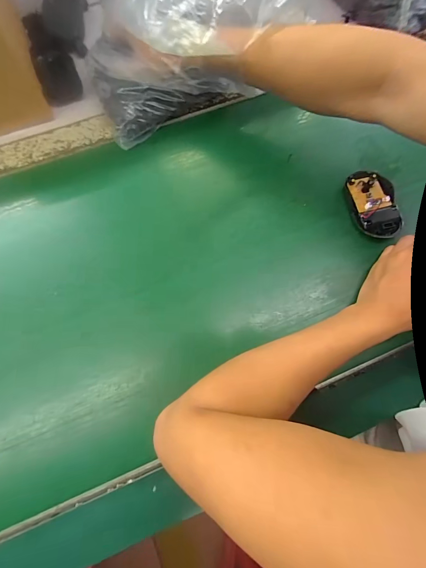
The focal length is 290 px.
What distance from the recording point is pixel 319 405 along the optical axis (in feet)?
1.087

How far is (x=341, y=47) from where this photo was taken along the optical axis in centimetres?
28.5

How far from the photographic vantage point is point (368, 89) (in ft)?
0.944

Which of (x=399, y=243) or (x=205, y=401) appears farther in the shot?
(x=399, y=243)

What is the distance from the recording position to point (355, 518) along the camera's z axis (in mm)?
140

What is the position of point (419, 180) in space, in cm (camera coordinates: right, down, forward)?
(28.5, -14.3, 39.8)

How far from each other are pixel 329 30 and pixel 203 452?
0.401 m

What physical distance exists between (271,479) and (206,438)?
56 millimetres

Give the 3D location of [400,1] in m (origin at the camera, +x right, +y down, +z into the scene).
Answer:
(0.284, -0.427, 0.436)

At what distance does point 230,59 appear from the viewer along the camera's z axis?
0.318 m

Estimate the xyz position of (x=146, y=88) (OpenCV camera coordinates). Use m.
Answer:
(-0.087, -0.258, 0.380)

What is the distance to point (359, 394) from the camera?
1.071 ft

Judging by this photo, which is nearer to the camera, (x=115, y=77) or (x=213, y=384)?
(x=213, y=384)

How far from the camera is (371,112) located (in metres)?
0.299

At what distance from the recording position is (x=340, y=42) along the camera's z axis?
28.5 centimetres

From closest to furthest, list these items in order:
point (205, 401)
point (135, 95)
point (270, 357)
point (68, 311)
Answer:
point (205, 401)
point (270, 357)
point (135, 95)
point (68, 311)

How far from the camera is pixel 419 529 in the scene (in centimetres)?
13.1

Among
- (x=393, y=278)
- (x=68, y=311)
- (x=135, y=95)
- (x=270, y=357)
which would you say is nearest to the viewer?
(x=270, y=357)

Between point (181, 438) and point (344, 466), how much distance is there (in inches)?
4.73

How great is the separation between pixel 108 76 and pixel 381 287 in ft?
1.419

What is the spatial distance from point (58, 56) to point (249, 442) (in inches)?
23.04

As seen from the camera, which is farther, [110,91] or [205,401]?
[110,91]
